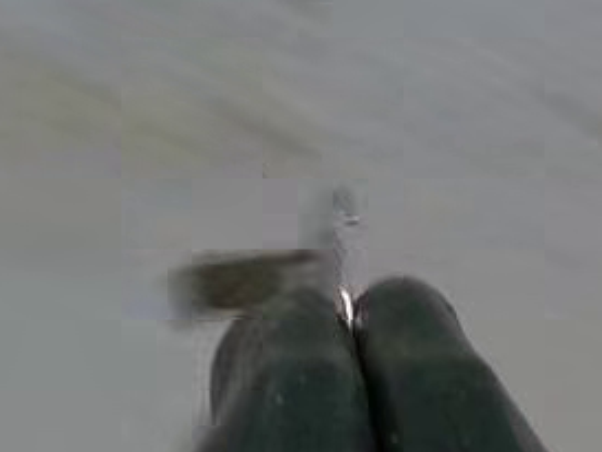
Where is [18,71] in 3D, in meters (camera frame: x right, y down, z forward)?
(-0.057, -0.031, 0.180)

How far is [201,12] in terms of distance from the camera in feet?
0.532

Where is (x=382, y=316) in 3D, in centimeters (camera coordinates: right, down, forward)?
(0.8, 0.9, 8.4)

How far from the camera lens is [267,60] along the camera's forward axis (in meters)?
0.162

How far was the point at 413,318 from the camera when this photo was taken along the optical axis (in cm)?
8.3

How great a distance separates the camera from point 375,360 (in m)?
0.077

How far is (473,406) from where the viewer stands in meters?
0.068

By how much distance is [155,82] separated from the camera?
0.171 meters

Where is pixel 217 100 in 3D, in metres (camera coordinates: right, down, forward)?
(-0.016, -0.023, 0.169)

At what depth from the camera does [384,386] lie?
7.3cm

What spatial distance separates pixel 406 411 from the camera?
0.227ft

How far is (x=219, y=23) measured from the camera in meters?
0.162
